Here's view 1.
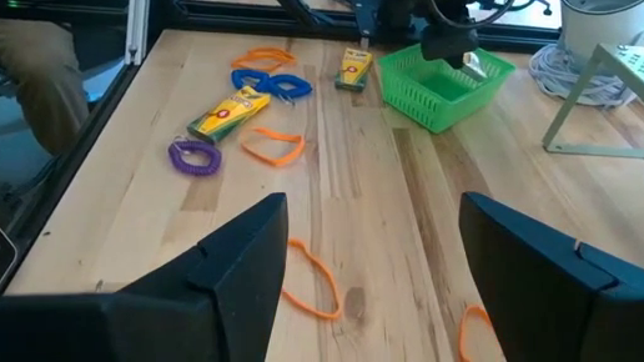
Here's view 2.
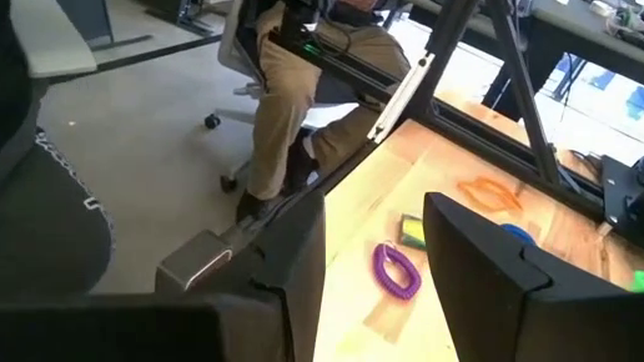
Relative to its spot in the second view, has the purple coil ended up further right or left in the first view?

Left.

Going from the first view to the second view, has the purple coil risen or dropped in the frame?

Dropped.

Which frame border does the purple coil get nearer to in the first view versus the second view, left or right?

Left.

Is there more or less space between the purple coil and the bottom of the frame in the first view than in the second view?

More.

